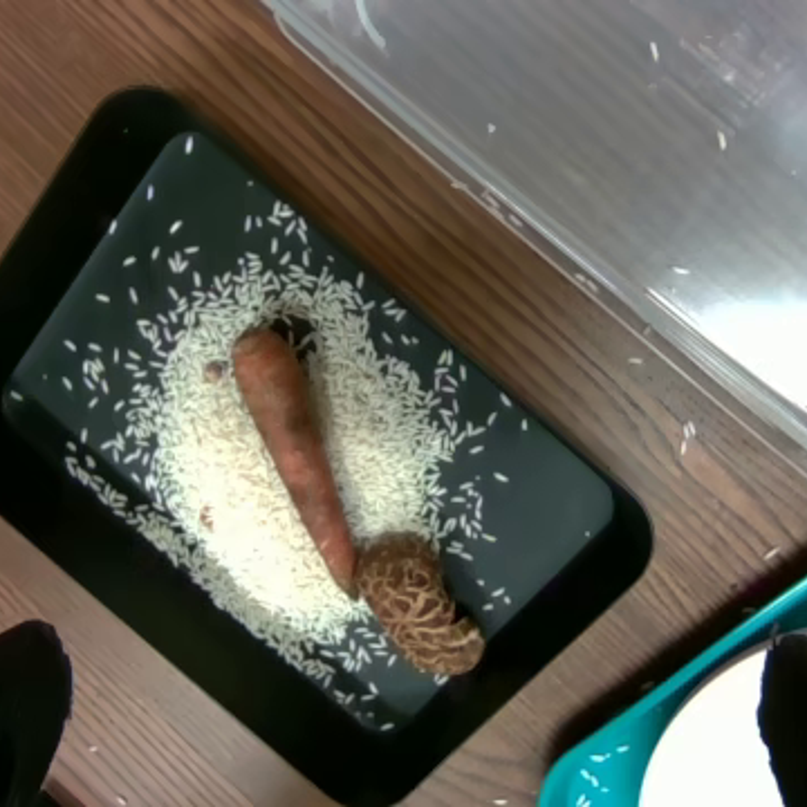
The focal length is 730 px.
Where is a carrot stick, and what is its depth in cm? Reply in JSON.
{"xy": [263, 357], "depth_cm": 29.6}
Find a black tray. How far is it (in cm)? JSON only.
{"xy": [3, 422], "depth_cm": 34.6}
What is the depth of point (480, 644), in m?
0.315
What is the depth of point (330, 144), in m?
0.298
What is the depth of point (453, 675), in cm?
33.4
